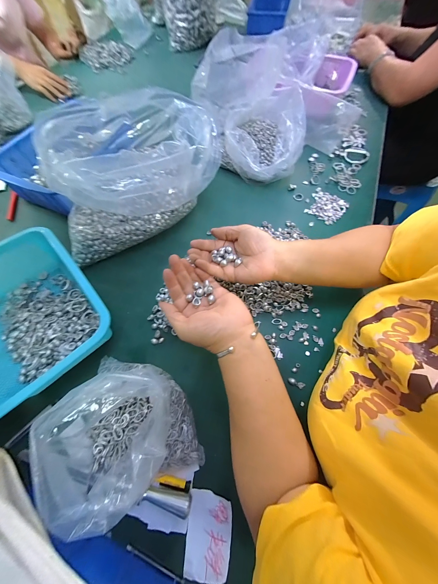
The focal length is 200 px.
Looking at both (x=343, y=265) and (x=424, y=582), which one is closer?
(x=424, y=582)

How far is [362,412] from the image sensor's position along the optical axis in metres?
0.169

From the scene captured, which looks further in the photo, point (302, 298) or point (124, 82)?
point (124, 82)

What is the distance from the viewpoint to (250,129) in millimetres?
476

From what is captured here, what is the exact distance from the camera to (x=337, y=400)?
19.9 centimetres

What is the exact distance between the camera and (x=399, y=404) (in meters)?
0.162

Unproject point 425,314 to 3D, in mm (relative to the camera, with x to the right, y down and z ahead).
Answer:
(186, 20, 176)

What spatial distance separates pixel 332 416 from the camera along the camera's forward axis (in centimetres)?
19.0

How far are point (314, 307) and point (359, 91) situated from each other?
763mm

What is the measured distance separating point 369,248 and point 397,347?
14.7 cm

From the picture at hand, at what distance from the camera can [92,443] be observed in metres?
0.252

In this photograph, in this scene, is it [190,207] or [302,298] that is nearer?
[302,298]

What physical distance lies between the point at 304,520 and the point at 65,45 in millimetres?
1435

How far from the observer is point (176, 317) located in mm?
236

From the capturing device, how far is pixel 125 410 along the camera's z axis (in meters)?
0.264

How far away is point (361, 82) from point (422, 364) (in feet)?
2.986

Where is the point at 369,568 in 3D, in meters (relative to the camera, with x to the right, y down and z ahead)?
(0.084, 0.154, 0.109)

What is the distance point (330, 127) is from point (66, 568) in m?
0.878

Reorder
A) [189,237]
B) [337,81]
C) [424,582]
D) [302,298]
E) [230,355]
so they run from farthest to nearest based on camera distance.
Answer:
[337,81] → [189,237] → [302,298] → [230,355] → [424,582]

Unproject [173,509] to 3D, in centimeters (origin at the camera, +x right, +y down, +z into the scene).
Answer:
(-5.4, 26.1, 23.5)

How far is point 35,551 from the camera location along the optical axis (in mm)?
158

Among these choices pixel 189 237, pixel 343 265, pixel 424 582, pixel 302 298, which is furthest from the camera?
pixel 189 237

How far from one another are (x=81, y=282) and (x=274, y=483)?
355 millimetres
